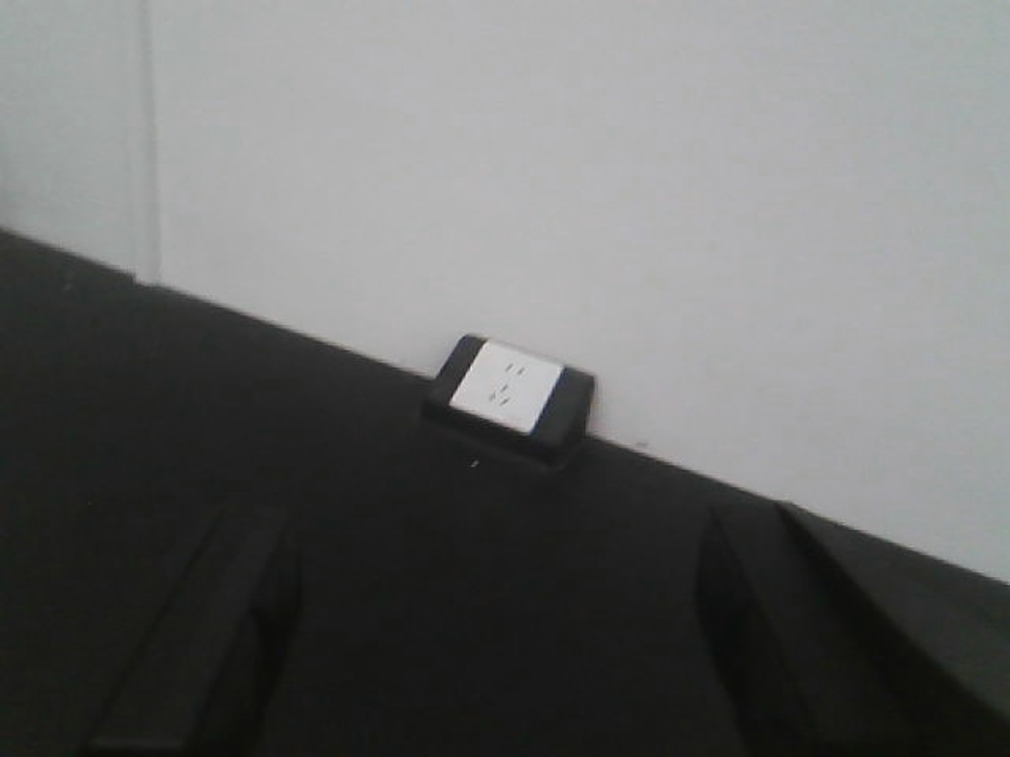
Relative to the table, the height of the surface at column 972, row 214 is 284 millimetres.
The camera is 381 millimetres above the table.
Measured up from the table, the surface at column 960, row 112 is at 352 millimetres.
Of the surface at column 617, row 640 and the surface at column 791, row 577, the surface at column 791, row 577 is higher.
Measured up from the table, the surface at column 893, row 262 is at 236 millimetres.
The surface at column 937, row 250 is 253 millimetres above the table.
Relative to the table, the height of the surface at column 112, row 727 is 316 millimetres.
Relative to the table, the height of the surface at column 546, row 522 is 0 millimetres.
